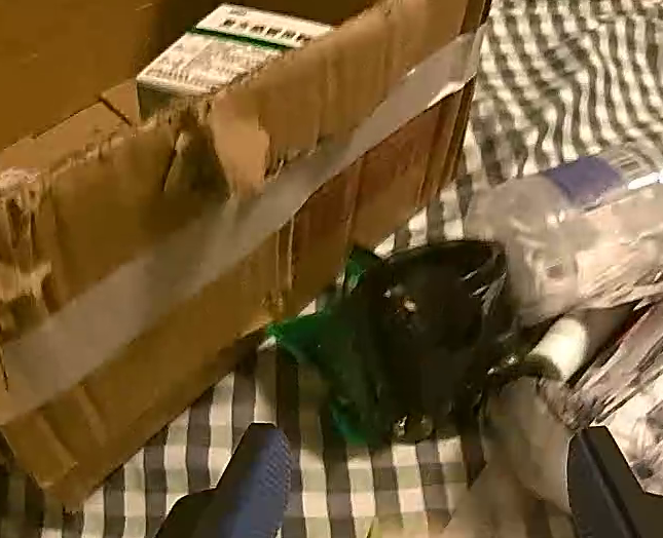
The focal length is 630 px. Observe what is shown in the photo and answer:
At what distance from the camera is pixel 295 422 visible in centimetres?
23.7

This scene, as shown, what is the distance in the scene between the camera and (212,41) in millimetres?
275

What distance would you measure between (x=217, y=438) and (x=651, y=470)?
0.159m

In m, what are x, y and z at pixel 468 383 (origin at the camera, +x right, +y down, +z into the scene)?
(0.048, 0.041, 0.218)

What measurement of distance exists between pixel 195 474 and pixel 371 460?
0.220 feet

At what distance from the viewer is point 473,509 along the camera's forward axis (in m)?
0.207

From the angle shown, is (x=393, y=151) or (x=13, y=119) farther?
(x=13, y=119)

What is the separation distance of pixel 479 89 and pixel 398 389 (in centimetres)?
25.6

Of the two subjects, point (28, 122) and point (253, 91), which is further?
point (28, 122)

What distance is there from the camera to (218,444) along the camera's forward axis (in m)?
0.235

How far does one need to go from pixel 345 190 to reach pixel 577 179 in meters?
0.100

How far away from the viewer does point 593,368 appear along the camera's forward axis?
20.3cm

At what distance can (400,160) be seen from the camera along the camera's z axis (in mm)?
249

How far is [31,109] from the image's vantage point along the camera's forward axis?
362mm

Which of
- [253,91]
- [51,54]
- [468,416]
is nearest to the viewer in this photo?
[253,91]

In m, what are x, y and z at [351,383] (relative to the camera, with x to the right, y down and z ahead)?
(0.007, 0.041, 0.224)

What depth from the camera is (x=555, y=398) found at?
7.72 inches

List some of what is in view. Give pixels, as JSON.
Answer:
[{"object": "cardboard box", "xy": [120, 212]}]
